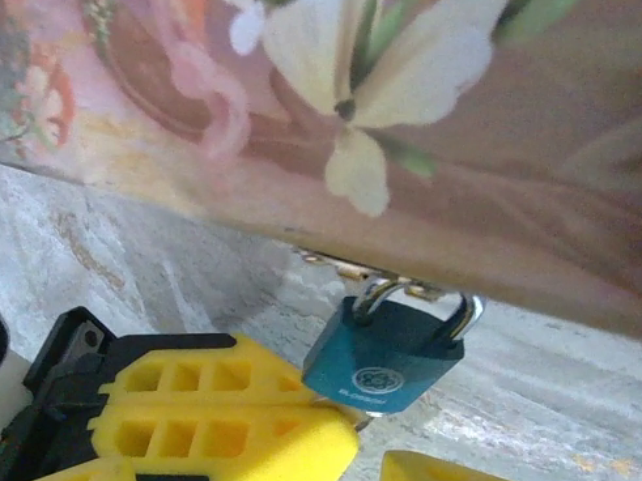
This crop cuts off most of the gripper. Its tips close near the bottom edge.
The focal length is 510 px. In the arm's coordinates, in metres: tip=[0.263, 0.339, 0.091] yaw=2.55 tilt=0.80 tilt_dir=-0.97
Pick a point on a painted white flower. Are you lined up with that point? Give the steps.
Painted white flower: at (424, 64)
Spot straight below the gripper: (433, 376)
Error right in the picture ≈ 0.036 m
Error up in the picture ≈ 0.064 m
Picture right, in the arm's axes = (cos(yaw), sin(yaw)) = (cos(2.55), sin(2.55)) = (-0.830, 0.558)
Picture up, in the arm's axes = (-sin(yaw), cos(yaw)) = (-0.558, -0.830)
Move = error right · picture right + error up · picture up = 0.036 · (-0.830, 0.558) + 0.064 · (-0.558, -0.830) = (-0.066, -0.033) m
New position = tip + move = (0.263, 0.339) + (-0.066, -0.033) = (0.197, 0.306) m
Distance to move = √((-0.066)² + (-0.033)²) = 0.074 m
Lined up (within 0.02 m)? 0.074 ≥ 0.02, so no
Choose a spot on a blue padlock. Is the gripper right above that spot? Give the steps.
Blue padlock: at (379, 352)
Spot straight below the gripper: (433, 376)
Error right in the picture ≈ 0.012 m, after correcting for the viewing angle (in raw pixels, the point is left of the landing spot)
Error up in the picture ≈ 0.022 m
Picture right, in the arm's axes = (cos(yaw), sin(yaw)) = (cos(2.55), sin(2.55)) = (-0.830, 0.558)
Picture up, in the arm's axes = (-sin(yaw), cos(yaw)) = (-0.558, -0.830)
Move = error right · picture right + error up · picture up = 0.012 · (-0.830, 0.558) + 0.022 · (-0.558, -0.830) = (-0.022, -0.012) m
New position = tip + move = (0.263, 0.339) + (-0.022, -0.012) = (0.241, 0.327) m
Distance to move = √((-0.022)² + (-0.012)²) = 0.025 m
Lined up (within 0.02 m)? 0.025 ≥ 0.02, so no
